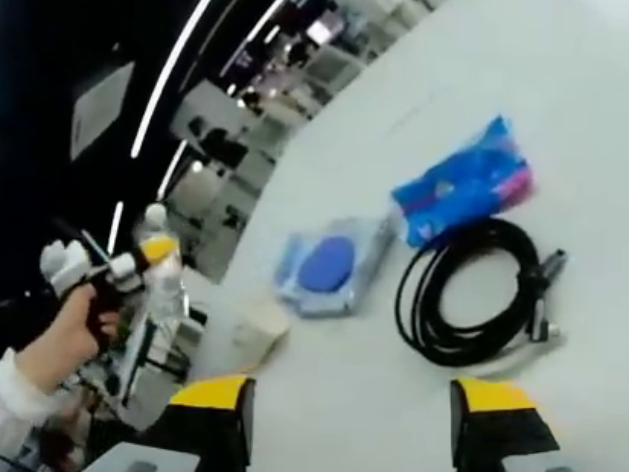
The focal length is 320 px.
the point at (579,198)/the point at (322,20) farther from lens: the point at (322,20)
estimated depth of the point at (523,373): 5.5 in
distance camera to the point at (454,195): 10.3 in
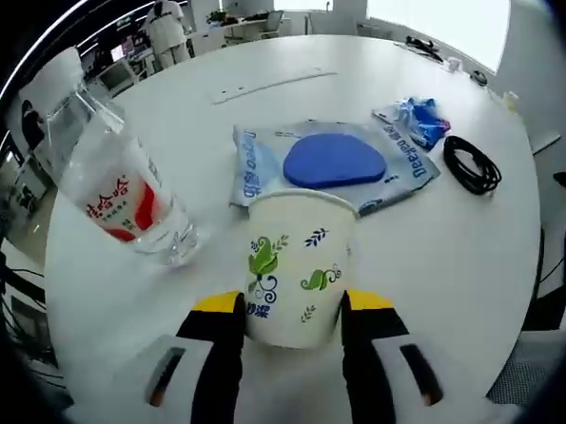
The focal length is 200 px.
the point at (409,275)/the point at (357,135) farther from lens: the point at (357,135)
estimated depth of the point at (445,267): 5.4 in
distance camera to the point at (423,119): 9.6 in
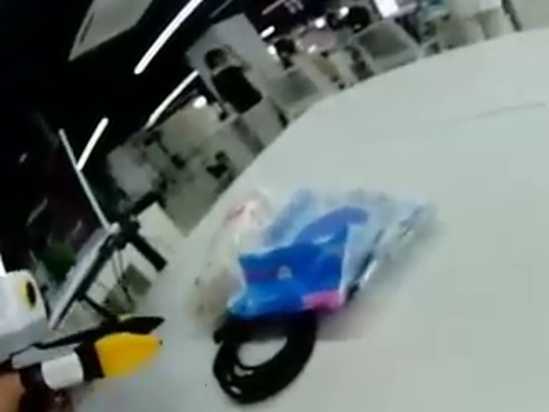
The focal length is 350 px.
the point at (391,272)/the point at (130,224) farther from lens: the point at (130,224)
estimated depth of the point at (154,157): 212.2 in
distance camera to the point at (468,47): 32.2 in
